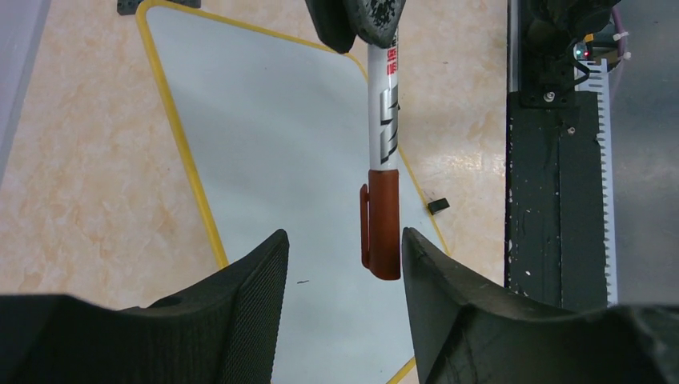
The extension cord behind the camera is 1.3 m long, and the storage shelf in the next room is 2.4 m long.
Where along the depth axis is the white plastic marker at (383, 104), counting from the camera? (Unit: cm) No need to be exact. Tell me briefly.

12 cm or so.

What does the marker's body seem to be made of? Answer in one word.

Plastic

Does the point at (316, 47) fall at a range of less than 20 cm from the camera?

No

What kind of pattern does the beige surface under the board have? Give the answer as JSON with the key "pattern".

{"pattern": "mottled, marble-like"}

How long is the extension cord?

The extension cord is 1.3 m long.

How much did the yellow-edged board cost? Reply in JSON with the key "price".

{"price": "can't tell from the photo"}

